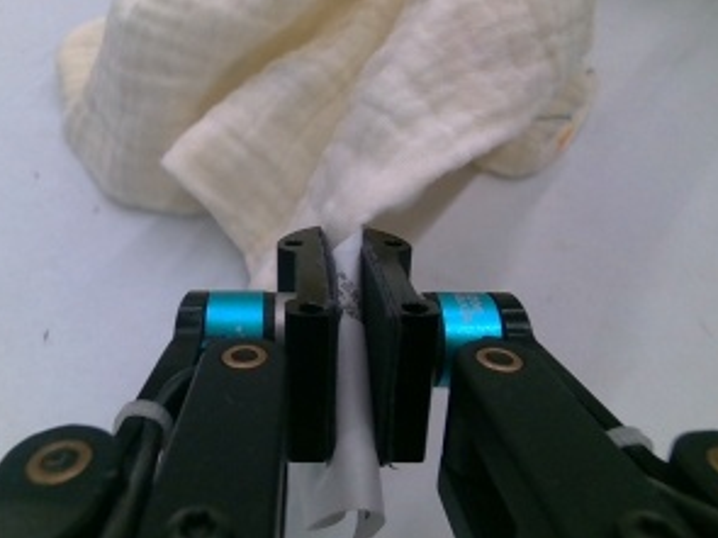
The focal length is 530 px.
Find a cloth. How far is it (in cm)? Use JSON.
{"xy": [288, 83], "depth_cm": 16.5}
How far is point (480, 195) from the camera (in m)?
0.179
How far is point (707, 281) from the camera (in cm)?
15.8
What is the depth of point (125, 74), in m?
0.168
